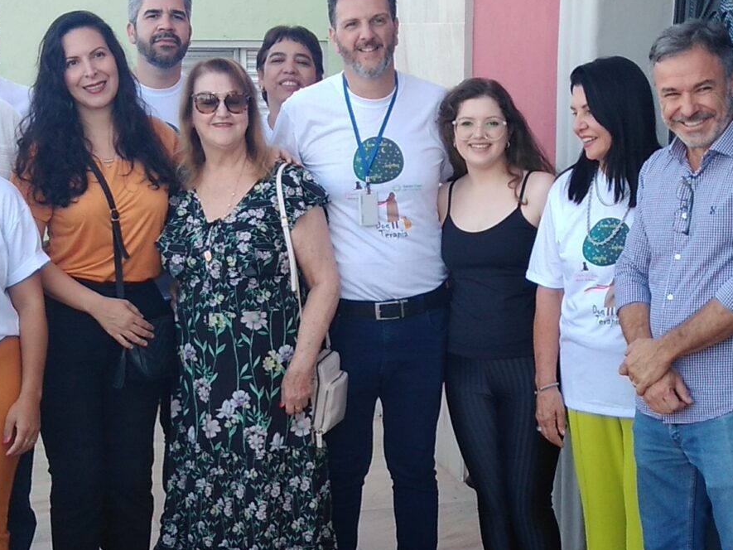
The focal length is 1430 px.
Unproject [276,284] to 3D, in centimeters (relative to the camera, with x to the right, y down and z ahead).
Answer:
(-26, 3, 415)

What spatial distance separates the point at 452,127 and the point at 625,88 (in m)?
0.60

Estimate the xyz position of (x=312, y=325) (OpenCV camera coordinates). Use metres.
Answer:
(-0.15, 0.15, 4.17)

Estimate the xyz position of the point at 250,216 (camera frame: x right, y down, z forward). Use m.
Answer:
(-0.33, -0.16, 4.11)

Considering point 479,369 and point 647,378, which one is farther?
point 479,369

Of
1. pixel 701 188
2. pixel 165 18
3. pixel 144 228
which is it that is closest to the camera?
pixel 701 188

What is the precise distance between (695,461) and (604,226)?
688 millimetres

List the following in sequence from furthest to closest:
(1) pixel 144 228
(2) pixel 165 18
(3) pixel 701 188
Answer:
1. (2) pixel 165 18
2. (1) pixel 144 228
3. (3) pixel 701 188

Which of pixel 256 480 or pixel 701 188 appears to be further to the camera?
pixel 256 480

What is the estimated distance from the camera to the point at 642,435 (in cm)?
372

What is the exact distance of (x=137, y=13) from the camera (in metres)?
5.14

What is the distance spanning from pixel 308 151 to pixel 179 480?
1.07 meters

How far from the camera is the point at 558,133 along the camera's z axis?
5.29m

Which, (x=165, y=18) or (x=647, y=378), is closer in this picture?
(x=647, y=378)

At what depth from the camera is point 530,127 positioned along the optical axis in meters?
5.41

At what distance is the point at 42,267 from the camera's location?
405 centimetres

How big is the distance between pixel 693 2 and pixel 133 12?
6.49 ft

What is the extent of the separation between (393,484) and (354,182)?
1024 mm

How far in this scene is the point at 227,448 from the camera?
4200 mm

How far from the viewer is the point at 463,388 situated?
4321 millimetres

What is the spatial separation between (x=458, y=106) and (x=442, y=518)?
2.27 metres

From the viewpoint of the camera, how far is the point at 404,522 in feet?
15.1

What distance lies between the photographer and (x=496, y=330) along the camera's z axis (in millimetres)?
4219
